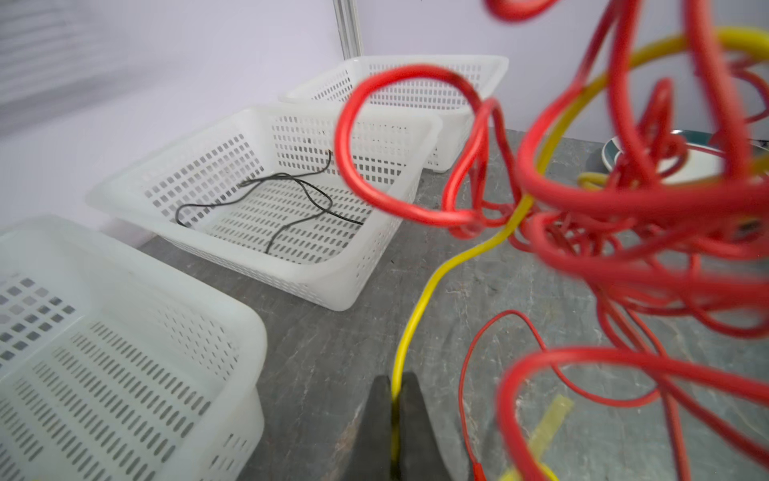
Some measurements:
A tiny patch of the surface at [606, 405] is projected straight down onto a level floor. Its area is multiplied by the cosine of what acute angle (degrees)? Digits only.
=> 0
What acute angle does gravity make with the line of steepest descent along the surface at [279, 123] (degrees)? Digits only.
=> 13
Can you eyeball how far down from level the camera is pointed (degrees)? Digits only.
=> 44
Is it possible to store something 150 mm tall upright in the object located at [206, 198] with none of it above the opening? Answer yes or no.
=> no
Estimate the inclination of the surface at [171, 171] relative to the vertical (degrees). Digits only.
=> 15
